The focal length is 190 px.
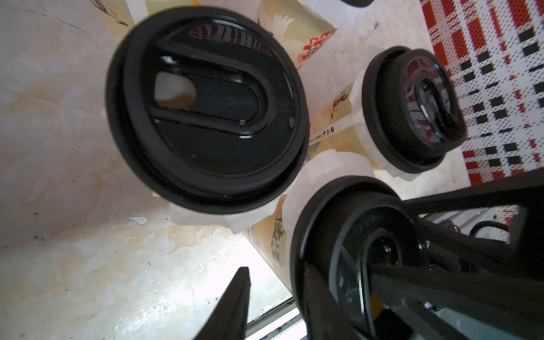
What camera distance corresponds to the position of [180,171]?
0.065 metres

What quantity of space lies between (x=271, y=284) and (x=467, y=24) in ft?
2.432

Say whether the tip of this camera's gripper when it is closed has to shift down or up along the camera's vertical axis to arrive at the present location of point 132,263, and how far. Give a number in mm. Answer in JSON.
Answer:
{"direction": "down", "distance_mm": 46}

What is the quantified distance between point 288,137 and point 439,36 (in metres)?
0.735

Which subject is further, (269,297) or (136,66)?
(269,297)

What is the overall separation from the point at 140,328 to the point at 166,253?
7.1cm

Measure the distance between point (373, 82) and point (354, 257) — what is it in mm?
107

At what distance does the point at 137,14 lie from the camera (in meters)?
0.109

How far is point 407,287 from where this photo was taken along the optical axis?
8.6 centimetres

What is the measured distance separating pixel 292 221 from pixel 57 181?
0.243 m

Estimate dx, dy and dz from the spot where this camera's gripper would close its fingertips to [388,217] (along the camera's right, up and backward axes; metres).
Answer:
(0.062, 0.025, -0.009)

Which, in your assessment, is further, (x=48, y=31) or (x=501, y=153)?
(x=501, y=153)

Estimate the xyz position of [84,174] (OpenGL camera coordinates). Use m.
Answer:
(-0.198, -0.006, -0.199)

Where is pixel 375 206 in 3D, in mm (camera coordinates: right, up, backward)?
(51, -18, -96)

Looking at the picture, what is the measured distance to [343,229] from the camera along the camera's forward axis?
0.287 ft

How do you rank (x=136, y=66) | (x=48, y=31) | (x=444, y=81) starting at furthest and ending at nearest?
1. (x=48, y=31)
2. (x=444, y=81)
3. (x=136, y=66)

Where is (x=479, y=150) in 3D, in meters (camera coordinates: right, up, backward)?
(0.561, 0.044, -0.524)

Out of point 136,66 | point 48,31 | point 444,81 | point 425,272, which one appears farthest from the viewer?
point 48,31

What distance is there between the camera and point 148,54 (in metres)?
0.064

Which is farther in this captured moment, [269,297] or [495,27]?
[495,27]

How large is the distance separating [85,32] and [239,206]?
286 millimetres

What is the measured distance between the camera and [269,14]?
168 mm

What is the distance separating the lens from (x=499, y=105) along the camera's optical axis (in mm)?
474

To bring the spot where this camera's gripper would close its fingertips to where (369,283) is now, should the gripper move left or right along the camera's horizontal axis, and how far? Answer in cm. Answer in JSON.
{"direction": "right", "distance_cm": 4.9}

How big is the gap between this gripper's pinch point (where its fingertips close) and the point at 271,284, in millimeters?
193

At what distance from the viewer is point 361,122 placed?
0.452 feet

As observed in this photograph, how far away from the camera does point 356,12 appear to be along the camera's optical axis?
13.7cm
